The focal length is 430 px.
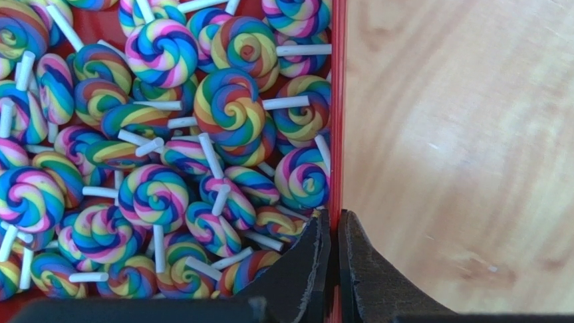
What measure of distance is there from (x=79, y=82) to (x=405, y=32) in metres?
0.129

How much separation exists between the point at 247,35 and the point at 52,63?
0.076m

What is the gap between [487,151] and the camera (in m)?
0.172

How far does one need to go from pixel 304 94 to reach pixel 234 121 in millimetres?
28

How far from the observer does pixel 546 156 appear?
0.553ft

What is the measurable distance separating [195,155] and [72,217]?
6.1 centimetres

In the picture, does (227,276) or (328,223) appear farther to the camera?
(227,276)

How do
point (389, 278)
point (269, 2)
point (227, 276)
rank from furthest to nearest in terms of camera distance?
point (227, 276) > point (269, 2) > point (389, 278)

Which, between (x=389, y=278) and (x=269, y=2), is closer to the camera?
(x=389, y=278)

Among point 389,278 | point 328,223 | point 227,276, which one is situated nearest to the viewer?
point 389,278

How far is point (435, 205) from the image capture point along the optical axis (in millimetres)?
181

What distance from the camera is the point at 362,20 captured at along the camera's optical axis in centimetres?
16.5

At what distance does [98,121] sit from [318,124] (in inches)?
3.45

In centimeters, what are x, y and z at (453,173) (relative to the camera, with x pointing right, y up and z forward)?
(7.1, -0.5, 17.6)

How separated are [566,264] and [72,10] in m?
0.232

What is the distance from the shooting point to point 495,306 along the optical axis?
190 millimetres

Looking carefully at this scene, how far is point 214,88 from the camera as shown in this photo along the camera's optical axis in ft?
0.545

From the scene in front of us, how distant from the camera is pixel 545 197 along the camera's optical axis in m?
0.173

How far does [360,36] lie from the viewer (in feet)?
0.548

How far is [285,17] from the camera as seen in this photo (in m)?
0.161

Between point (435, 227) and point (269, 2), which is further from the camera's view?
point (435, 227)

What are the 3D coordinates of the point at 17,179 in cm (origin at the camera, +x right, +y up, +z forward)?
(-10.6, -0.7, 18.3)

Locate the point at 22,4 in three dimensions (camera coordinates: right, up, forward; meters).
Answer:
(-0.097, 0.058, 0.172)
